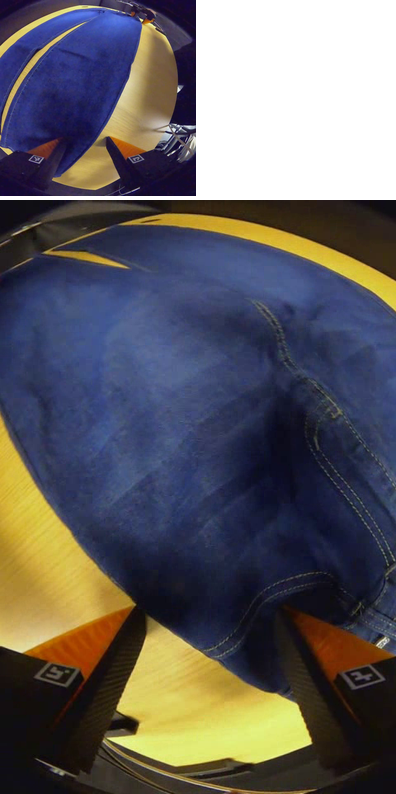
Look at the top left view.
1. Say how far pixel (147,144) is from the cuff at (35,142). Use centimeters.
23.0cm
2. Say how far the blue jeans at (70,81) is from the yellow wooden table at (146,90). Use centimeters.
15.1cm
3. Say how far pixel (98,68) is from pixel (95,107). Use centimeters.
7.9cm
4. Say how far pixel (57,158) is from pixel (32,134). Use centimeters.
7.6cm
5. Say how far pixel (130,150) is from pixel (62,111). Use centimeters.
12.0cm
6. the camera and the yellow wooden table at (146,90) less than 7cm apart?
no
